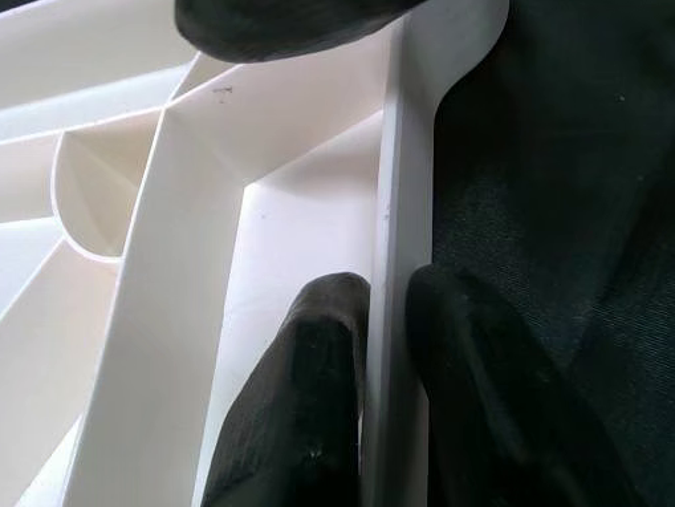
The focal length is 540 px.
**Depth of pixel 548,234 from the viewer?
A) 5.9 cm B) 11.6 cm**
B) 11.6 cm

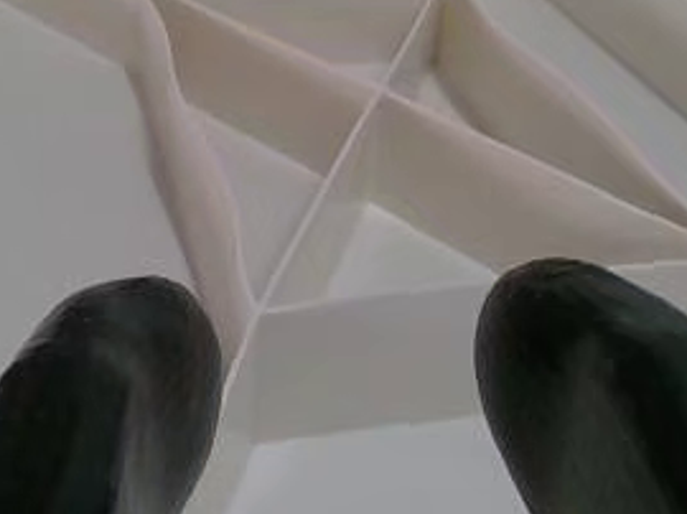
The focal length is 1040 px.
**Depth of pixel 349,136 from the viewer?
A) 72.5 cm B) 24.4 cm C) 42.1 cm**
B) 24.4 cm

